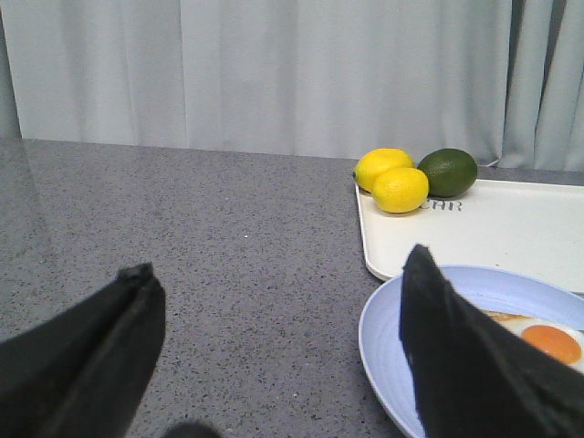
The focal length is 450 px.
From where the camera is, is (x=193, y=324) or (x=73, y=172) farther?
(x=73, y=172)

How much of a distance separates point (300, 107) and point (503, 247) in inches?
14.90

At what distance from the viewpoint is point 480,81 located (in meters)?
0.699

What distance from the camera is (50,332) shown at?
75 millimetres

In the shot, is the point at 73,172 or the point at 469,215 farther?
the point at 73,172

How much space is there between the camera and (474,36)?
670 millimetres

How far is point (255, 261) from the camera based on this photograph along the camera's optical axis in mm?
476

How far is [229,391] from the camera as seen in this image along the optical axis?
32.4cm

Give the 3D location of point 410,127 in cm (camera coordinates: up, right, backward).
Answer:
(11.8, 19.4, -74.2)

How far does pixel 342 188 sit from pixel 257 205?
135 millimetres

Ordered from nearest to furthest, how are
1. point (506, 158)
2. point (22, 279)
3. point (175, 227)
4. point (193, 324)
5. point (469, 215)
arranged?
point (193, 324)
point (22, 279)
point (175, 227)
point (469, 215)
point (506, 158)

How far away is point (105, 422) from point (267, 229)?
45.7cm

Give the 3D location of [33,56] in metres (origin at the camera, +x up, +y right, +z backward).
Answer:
(0.230, -0.419, -0.728)

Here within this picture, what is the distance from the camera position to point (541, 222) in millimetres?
578

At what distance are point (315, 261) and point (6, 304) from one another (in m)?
0.291

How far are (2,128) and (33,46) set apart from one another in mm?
160

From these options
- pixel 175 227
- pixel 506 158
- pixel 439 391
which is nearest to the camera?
pixel 439 391

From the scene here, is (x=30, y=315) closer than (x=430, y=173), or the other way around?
(x=30, y=315)

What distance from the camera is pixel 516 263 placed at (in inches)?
19.31

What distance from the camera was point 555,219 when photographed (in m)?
0.587

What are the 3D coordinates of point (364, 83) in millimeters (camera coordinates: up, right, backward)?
(183, 114, -713)

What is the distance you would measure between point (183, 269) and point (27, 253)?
0.556 ft

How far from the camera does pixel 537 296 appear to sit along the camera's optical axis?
0.407 metres
